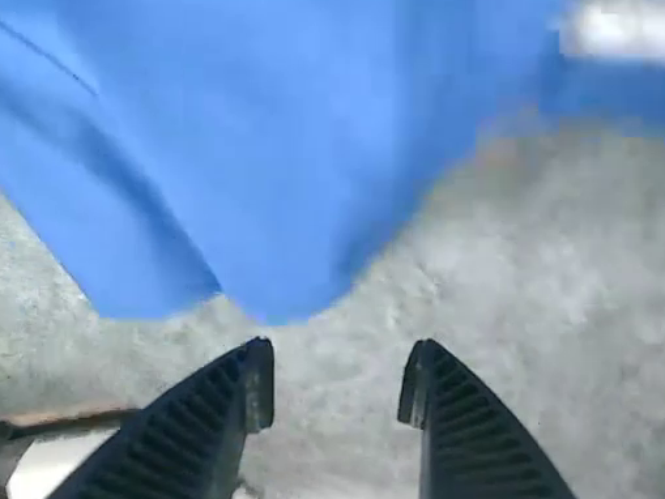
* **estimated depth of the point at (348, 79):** 6 in
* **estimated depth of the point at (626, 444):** 8 in
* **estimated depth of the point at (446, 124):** 6 in
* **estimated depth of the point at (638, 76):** 5 in
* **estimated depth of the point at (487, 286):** 7 in
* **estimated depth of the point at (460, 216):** 6 in
